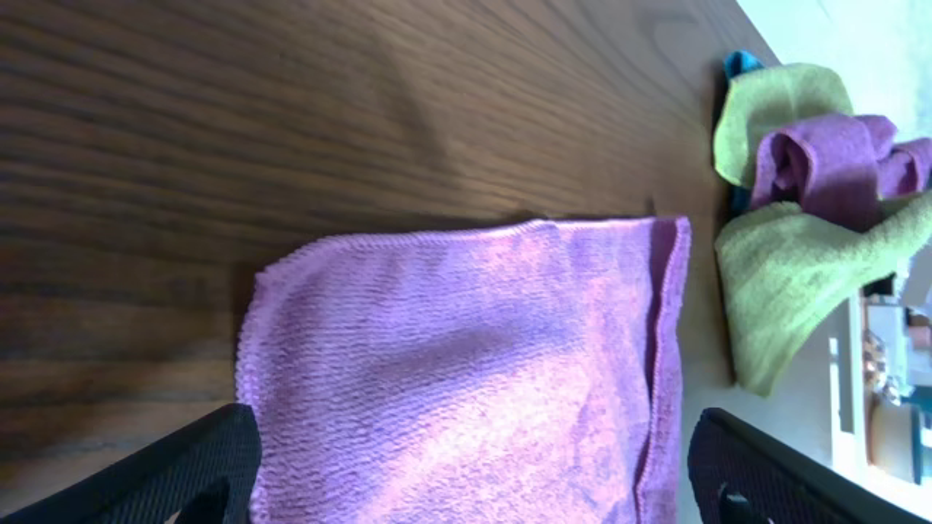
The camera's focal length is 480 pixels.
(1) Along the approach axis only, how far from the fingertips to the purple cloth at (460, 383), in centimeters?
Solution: Roughly 6.0 cm.
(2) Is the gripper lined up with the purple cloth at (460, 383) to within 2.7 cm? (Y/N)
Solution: N.
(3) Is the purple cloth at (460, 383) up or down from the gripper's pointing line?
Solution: Down.
